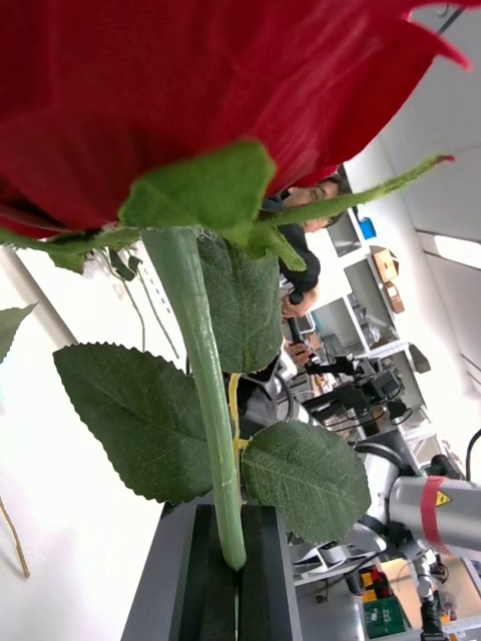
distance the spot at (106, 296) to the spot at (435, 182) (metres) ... 4.50
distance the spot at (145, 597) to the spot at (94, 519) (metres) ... 1.38
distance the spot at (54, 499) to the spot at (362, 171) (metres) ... 5.07
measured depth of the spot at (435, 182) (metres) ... 4.29
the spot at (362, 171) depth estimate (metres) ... 4.78
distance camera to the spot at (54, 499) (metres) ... 0.48
